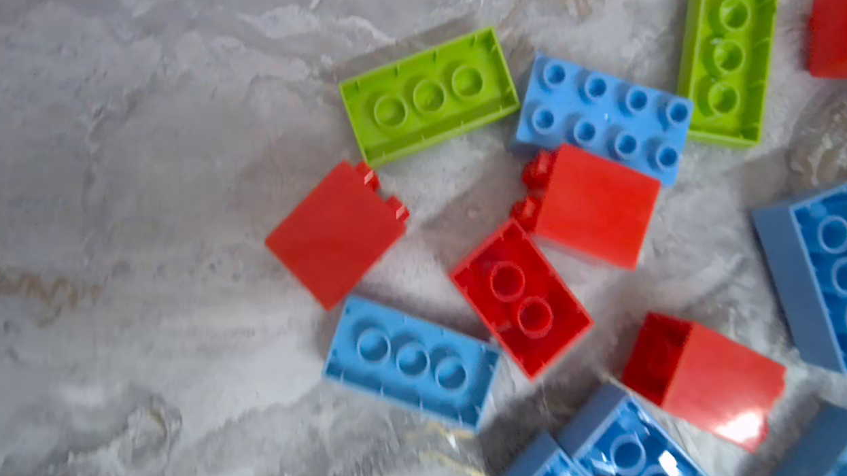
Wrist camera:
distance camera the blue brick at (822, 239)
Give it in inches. 7.2 in
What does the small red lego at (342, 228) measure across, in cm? 3.9 cm
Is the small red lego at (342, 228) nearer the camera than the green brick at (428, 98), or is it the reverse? The small red lego
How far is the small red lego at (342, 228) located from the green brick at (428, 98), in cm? 6.2 cm
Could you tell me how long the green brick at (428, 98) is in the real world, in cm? 6.5 cm
